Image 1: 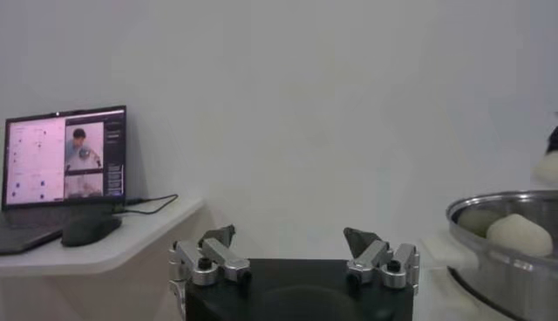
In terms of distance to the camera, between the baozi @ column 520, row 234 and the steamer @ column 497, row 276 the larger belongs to the baozi.
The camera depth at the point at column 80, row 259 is 41 cm.
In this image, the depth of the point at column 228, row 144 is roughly 72 cm.
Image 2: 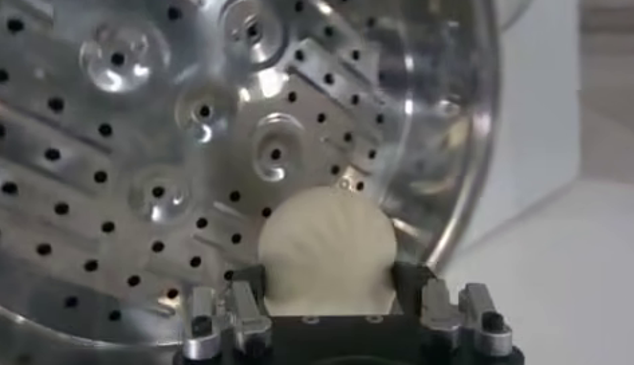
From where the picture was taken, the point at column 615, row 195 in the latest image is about 65 cm away.
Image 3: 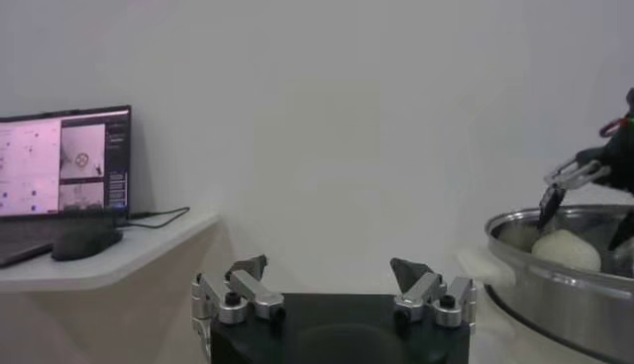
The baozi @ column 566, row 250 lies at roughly 41 cm from the camera.
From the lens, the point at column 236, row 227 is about 74 cm away.
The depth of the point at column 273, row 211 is 72 cm.
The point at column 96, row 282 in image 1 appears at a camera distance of 82 cm.
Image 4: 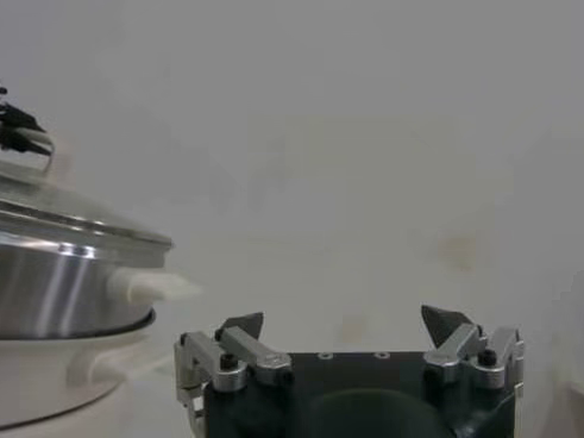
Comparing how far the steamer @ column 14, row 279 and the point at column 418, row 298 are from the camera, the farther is the point at column 418, row 298.
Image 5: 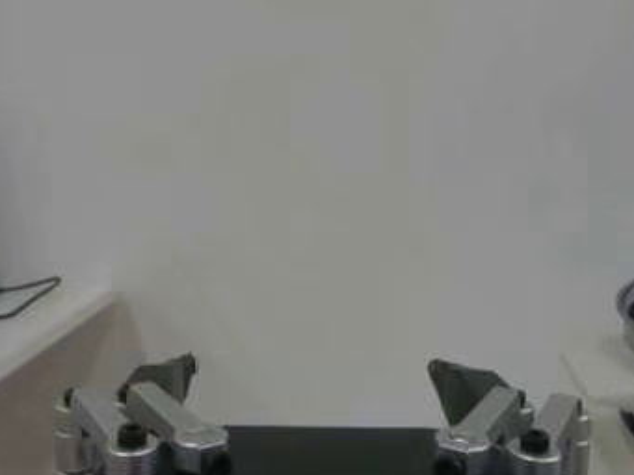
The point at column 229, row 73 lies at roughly 69 cm from the camera.
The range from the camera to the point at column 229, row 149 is 70 cm.
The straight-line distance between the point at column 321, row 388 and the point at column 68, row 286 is 33 cm.
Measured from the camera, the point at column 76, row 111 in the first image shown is 75 cm away.
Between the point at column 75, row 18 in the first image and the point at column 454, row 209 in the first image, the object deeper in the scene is the point at column 75, row 18 in the first image.
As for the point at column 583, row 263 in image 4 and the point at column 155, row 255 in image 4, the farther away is the point at column 583, row 263 in image 4.
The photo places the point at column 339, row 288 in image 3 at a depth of 72 cm.
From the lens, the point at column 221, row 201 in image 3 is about 74 cm away.
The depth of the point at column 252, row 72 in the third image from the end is 70 cm.
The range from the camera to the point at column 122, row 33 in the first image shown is 73 cm.
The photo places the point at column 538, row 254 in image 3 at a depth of 43 cm.
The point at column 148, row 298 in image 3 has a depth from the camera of 79 cm.
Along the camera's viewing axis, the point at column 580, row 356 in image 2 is 44 cm out.
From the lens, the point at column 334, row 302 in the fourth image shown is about 69 cm away.
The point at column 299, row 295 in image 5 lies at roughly 72 cm from the camera.
